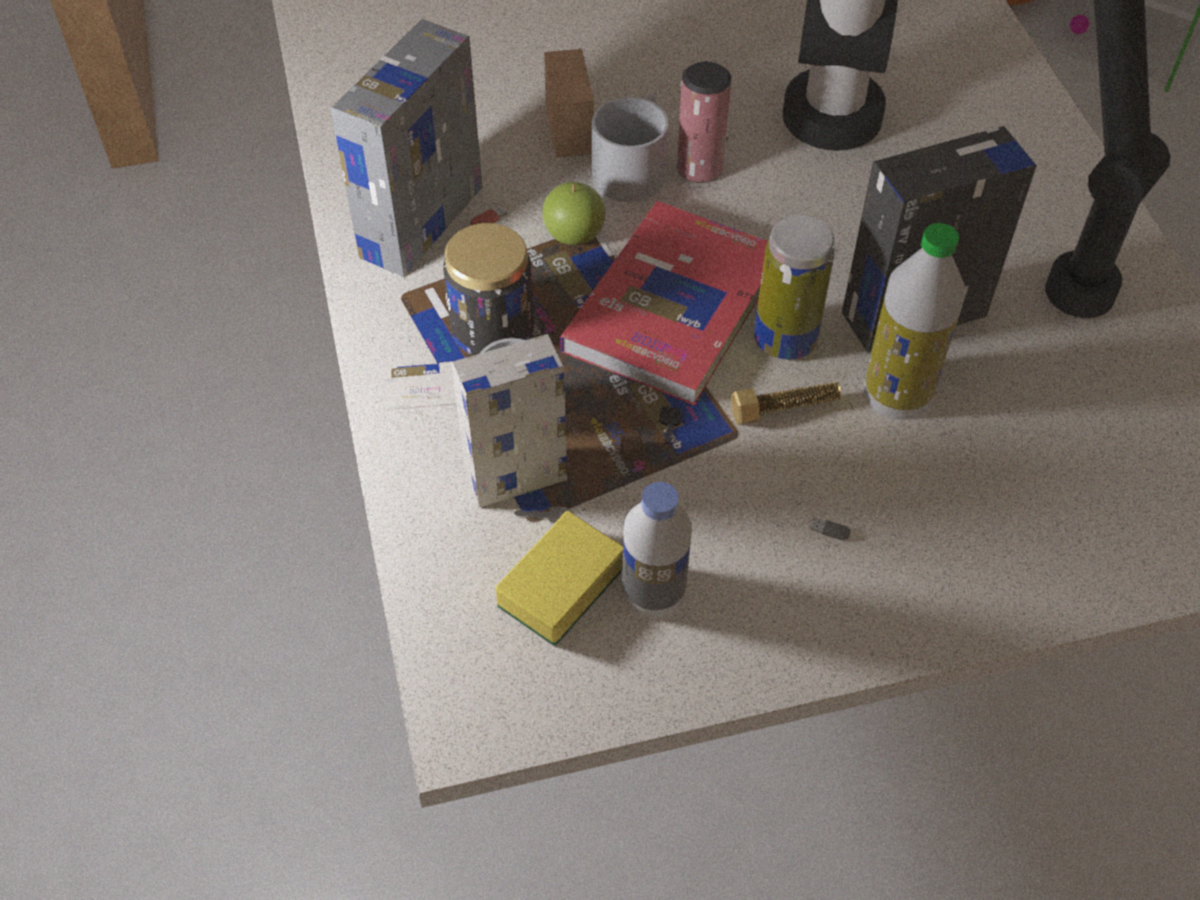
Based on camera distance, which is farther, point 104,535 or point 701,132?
point 104,535

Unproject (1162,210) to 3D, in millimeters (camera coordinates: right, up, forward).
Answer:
(1061, 452, 2676)

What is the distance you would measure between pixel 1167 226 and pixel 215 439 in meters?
1.769

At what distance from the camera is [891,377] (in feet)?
4.472

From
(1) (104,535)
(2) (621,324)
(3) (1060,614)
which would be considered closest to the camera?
(3) (1060,614)

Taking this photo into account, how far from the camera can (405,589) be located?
4.231ft

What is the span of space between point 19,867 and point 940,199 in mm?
1491

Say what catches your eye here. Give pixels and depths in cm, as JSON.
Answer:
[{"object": "card", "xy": [418, 386], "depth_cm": 142.8}]

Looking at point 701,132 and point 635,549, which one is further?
point 701,132

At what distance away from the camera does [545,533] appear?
128.7 centimetres

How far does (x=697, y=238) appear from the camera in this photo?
151.9 centimetres

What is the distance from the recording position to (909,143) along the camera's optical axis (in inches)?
64.81

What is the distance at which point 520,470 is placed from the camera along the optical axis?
4.329 ft

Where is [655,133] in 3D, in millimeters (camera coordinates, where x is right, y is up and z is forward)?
(62, 355, 1592)

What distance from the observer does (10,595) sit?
2.173m

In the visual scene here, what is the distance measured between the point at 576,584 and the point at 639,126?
0.598 meters

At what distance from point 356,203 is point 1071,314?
29.60 inches

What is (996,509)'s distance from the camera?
134.3 centimetres
